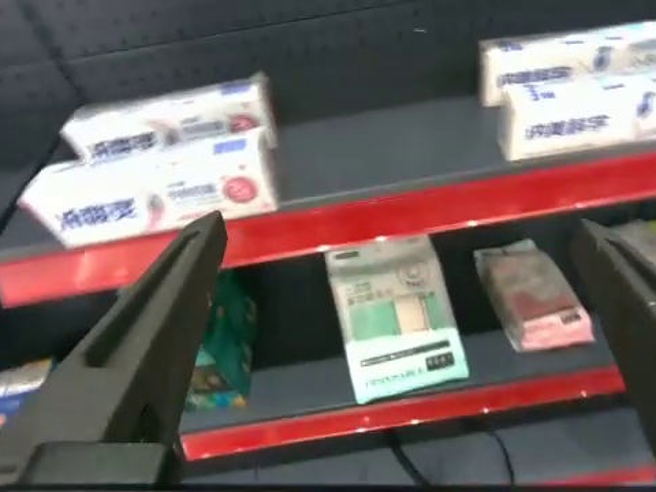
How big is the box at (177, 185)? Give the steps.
Actual size ~ 19.8 cm
Edge pixels: (31, 211), (270, 169)
Size in the image = sqrt((270 - 31)**2 + (211 - 169)**2) = 243 px
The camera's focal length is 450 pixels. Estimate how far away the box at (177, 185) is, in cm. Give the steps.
Depth = focal length * actual size / size in the image = 450 * 19.8 / 243 = 36.7 cm
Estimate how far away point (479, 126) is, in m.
0.44
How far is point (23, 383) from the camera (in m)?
0.62
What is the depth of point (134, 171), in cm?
35.1
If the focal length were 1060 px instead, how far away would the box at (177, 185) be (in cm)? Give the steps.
Depth = focal length * actual size / size in the image = 1060 * 19.8 / 243 = 86.4 cm
